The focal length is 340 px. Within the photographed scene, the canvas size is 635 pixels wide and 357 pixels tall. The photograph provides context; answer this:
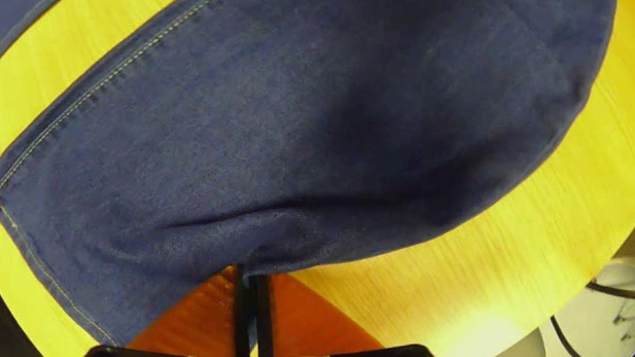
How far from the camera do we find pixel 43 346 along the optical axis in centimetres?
14.7

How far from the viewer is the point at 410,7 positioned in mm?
140

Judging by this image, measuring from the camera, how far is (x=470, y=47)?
13.9 centimetres

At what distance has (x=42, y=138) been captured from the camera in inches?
5.61

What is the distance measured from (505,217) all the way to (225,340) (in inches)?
5.29

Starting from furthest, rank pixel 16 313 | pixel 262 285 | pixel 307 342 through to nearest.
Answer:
pixel 16 313, pixel 262 285, pixel 307 342

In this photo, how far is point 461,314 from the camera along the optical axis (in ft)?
0.47

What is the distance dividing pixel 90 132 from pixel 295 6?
0.13 metres

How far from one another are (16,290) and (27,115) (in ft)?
0.47

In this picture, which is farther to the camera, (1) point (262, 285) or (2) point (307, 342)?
(1) point (262, 285)

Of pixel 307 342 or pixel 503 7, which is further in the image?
pixel 503 7

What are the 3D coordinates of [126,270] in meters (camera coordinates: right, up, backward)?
(-0.093, -0.056, -0.141)

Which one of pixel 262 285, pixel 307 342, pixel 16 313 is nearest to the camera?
pixel 307 342

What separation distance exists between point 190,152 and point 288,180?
1.86 inches

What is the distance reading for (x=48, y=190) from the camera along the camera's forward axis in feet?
0.47

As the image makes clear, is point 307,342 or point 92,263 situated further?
point 92,263

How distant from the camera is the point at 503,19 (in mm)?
139

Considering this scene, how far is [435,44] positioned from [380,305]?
0.14 m

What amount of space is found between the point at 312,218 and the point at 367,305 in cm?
5.6

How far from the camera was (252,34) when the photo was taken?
0.14m

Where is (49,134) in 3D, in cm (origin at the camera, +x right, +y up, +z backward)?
(-15.3, 2.5, -14.2)

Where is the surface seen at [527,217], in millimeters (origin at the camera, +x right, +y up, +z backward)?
(107, -26, -142)

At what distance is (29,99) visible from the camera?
0.15 metres
